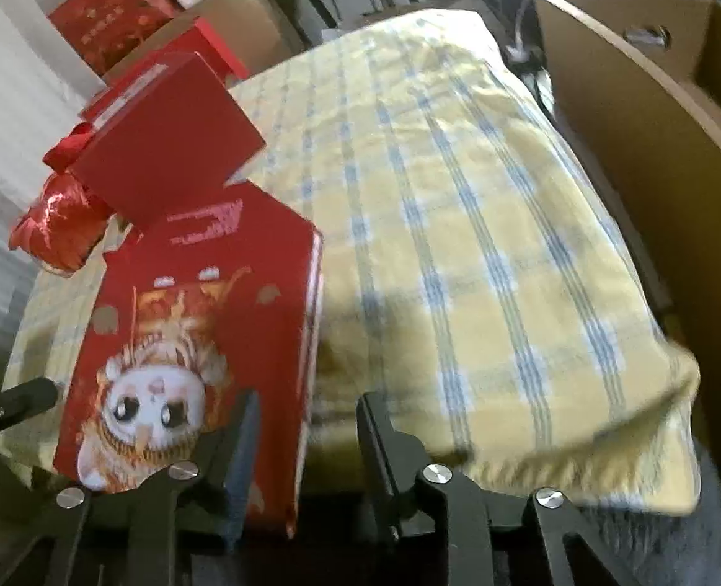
Operator: Compared with the surface at column 152, row 420, is the surface at column 235, row 255 closer to the camera? Reply YES or NO.
Robot: NO
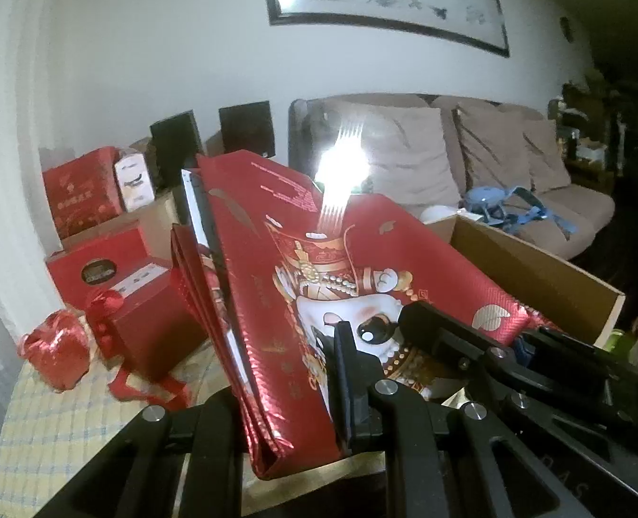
Operator: Compared with the surface at column 241, row 287, is the surface at column 437, row 96 closer to the camera? Reply YES or NO.
Robot: NO
